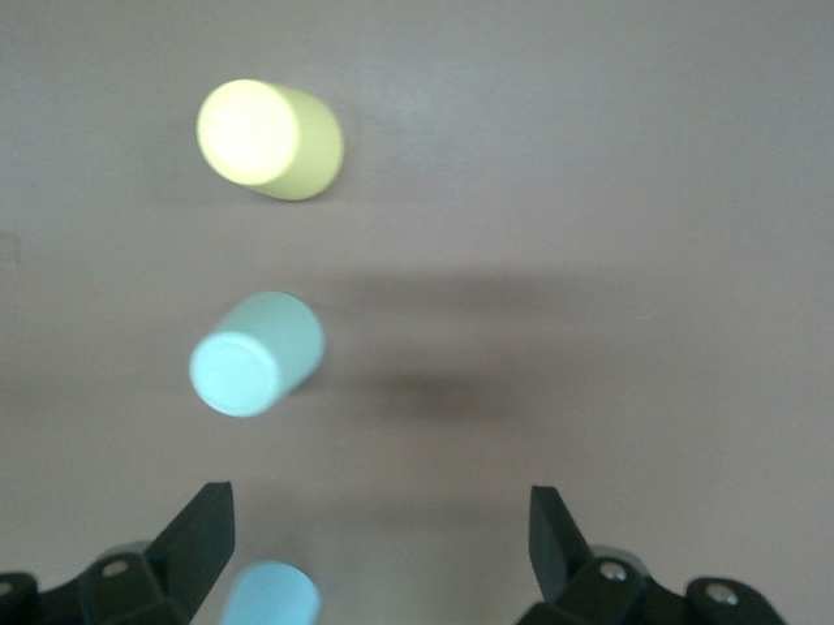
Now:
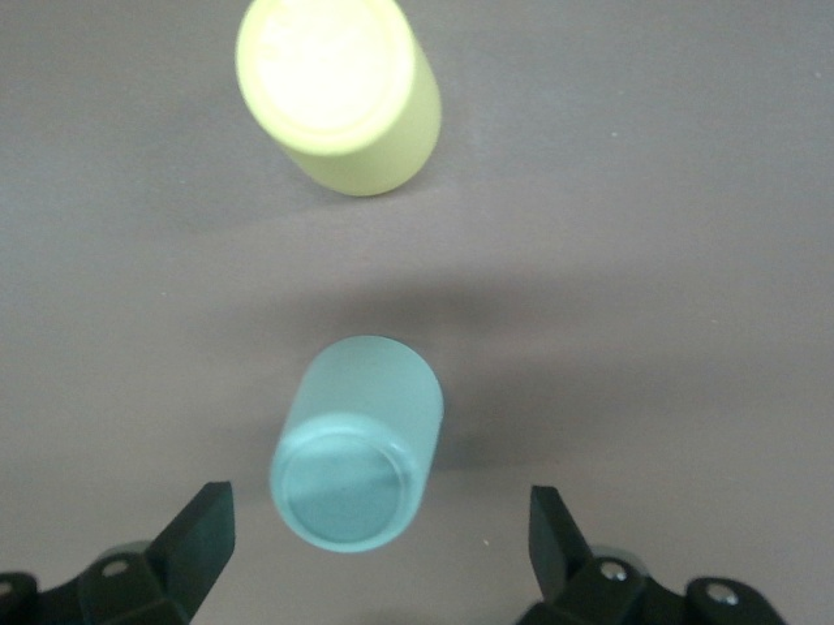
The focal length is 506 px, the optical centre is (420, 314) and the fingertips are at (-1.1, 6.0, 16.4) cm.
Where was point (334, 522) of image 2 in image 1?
[224, 394]
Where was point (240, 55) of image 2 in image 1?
[199, 123]
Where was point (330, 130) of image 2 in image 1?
[247, 172]
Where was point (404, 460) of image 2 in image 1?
[271, 366]
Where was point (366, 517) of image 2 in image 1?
[242, 394]
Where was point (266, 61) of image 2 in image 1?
[213, 130]
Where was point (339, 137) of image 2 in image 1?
[253, 176]
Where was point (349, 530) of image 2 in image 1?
[232, 400]
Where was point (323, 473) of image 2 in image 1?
[220, 363]
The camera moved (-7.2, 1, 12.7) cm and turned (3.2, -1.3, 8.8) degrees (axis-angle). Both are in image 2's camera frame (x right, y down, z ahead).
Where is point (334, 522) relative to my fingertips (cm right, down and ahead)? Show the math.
In image 1: (224, 394)
Lens distortion: small
With the camera's turn undone = (224, 394) rotated by (-3.2, 1.3, -8.8) degrees = (251, 451)
Parallax in x = 251 − 334 = -83 px
Pixels from centre = 251 − 420 = -169 px
Depth = (focal length × move right − pixels from centre × move ahead) / parallax = (506 × (-7.2) − (-169) × 12.7) / (-83) = (-3643.2 − (-2146.3)) / (-83) = -1496.9 / (-83) = 18.0 cm
Right of the camera = (x − centre x) × depth / focal length = (334 − 420) × 18.0 / 506 = -3.1 cm
Down from the camera = (y − centre y) × depth / focal length = (522 − 314) × 18.0 / 506 = 7.4 cm
From the fingertips = (right, down, depth) − fingertips = (-3.1, 7.4, 18.0) − (-1.1, 6.0, 16.4) = (-2.0, 1.4, 1.6) cm
If I closed now, would that point be between the fingertips? maybe
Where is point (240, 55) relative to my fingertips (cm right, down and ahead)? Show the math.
In image 1: (199, 123)
Lens distortion: small
With the camera's turn undone = (199, 123) rotated by (-3.2, 1.3, -8.8) degrees = (193, 190)
Parallax in y = 190 − 55 = 135 px
Pixels from centre = 190 − 314 = -124 px
Depth = (focal length × move down − pixels from centre × move ahead) / parallax = (506 × 1 − (-124) × 12.7) / 135 = (506 − (-1574.8)) / 135 = 2080.8 / 135 = 15.4 cm
Right of the camera = (x − centre x) × depth / focal length = (240 − 420) × 15.4 / 506 = -5.5 cm
Down from the camera = (y − centre y) × depth / focal length = (55 − 314) × 15.4 / 506 = -7.9 cm
From the fingertips = (right, down, depth) − fingertips = (-5.5, -7.9, 15.4) − (-1.1, 6.0, 16.4) = (-4.4, -13.9, -1.0) cm
If I closed now, would that point be between the fingertips? no
